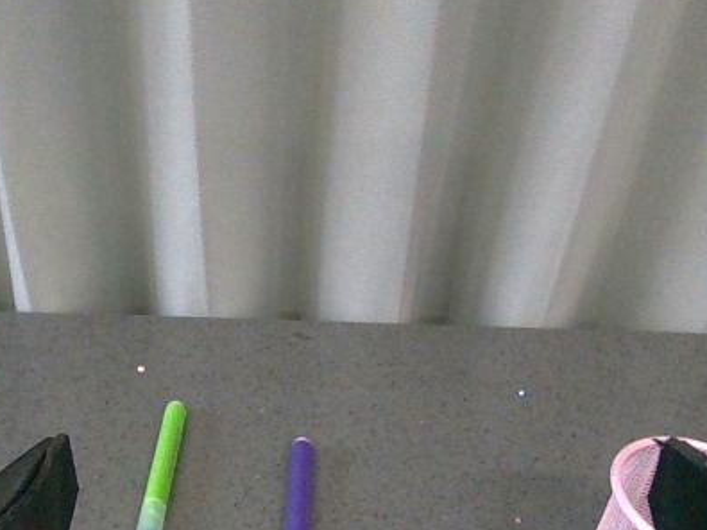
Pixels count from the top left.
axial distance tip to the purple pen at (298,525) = 24 cm
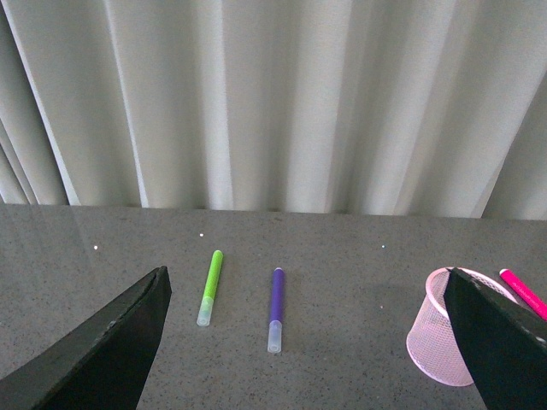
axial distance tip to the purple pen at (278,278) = 30 cm
